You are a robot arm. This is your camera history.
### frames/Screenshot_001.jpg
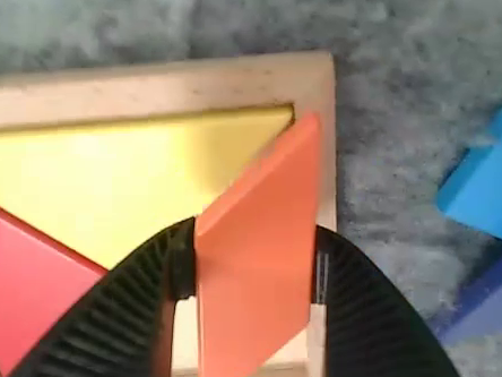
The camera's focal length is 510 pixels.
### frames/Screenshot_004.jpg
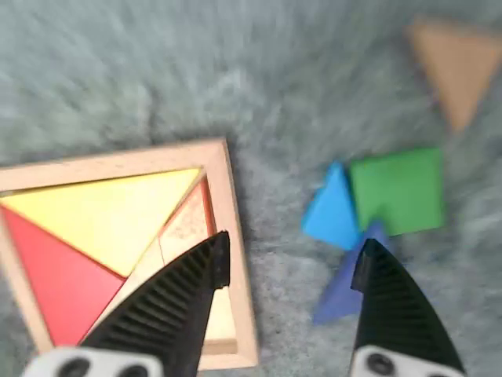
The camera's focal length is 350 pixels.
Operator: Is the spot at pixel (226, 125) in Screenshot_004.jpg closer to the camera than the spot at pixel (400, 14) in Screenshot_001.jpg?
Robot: nope
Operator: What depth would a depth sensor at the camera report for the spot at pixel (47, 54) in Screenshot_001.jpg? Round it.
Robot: 13cm
